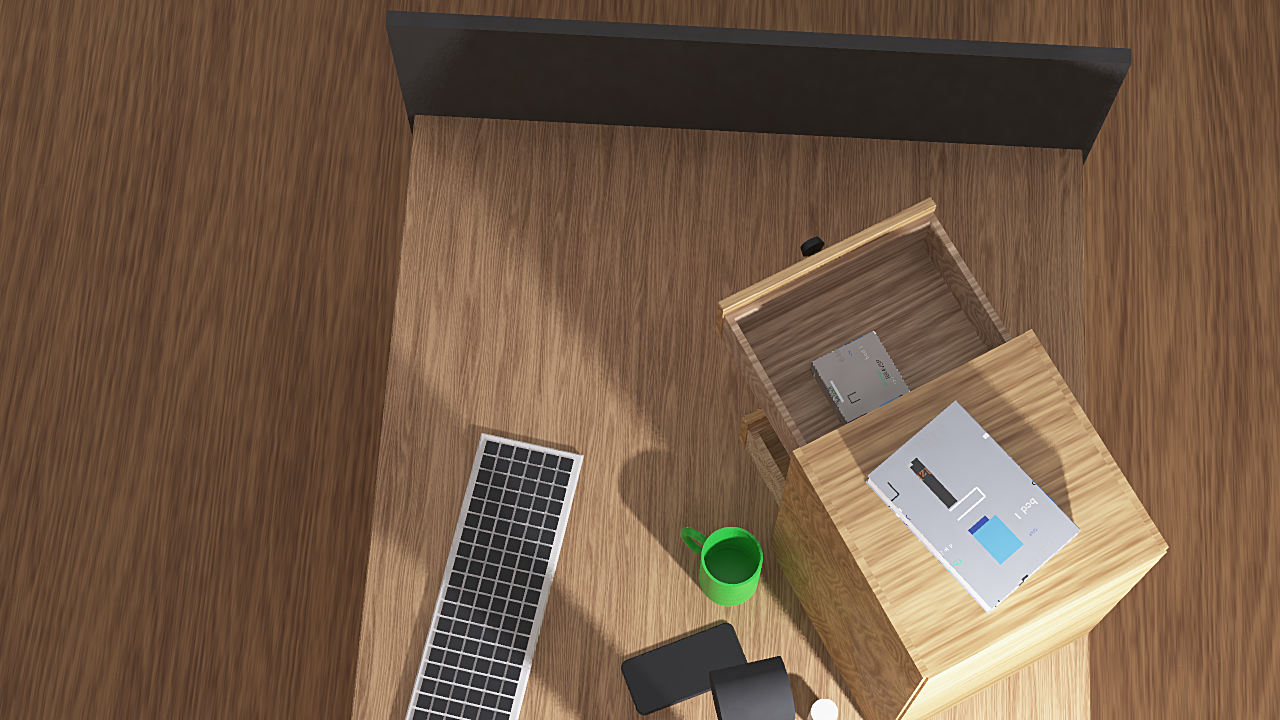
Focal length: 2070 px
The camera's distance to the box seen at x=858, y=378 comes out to 7.4 ft.
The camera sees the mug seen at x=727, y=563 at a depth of 8.3 ft.
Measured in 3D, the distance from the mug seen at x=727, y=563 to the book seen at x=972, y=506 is 1.6 ft.
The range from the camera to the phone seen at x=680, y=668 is 8.1 ft.
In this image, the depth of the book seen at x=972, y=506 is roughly 6.9 ft.
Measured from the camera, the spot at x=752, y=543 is 8.0 ft away.
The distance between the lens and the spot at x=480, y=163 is 8.9 ft.
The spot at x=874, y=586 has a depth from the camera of 6.9 ft.
